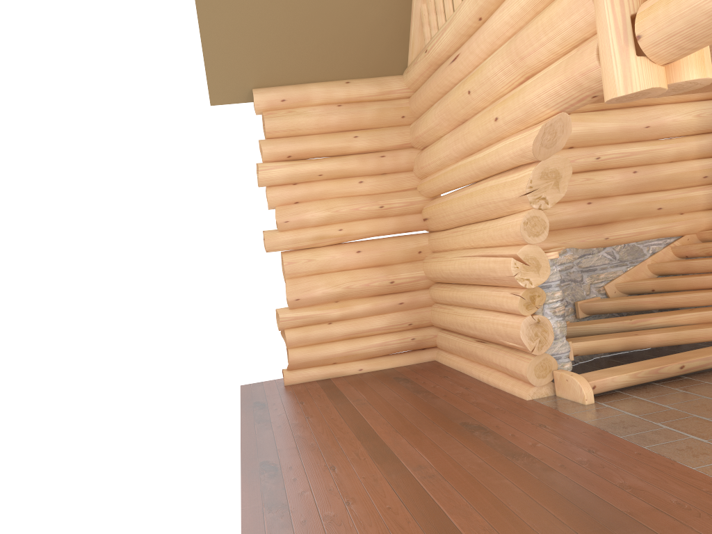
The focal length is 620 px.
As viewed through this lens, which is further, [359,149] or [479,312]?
[359,149]

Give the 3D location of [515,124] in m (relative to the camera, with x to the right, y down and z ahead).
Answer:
(1.57, -1.41, 6.07)

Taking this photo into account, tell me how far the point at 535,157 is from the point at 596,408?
2460 mm

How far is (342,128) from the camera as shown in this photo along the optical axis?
30.3ft

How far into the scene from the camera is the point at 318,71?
29.8 feet

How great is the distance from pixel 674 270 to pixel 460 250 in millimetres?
2740

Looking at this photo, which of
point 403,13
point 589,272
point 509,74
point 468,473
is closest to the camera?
point 468,473

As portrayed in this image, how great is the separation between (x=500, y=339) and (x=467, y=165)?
2.09m

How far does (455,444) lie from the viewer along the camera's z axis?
538cm

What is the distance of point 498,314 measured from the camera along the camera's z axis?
7.11 metres

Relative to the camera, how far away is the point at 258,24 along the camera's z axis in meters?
8.47

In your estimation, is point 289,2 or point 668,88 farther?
point 289,2

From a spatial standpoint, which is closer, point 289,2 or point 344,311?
point 289,2

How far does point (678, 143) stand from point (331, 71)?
4908mm

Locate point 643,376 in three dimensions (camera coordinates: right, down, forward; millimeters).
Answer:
(2940, 1120, 6306)

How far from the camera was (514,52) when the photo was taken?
19.0 ft

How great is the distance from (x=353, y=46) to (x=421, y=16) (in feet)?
3.47

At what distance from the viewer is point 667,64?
13.7ft

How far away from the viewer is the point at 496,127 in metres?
6.43

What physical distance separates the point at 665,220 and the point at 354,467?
18.2ft

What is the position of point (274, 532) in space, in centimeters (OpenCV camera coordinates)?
(-54, 177, 411)

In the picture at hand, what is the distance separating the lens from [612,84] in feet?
14.1

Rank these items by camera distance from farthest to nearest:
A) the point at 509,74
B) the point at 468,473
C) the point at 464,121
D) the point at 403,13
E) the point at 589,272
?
1. the point at 403,13
2. the point at 589,272
3. the point at 464,121
4. the point at 509,74
5. the point at 468,473
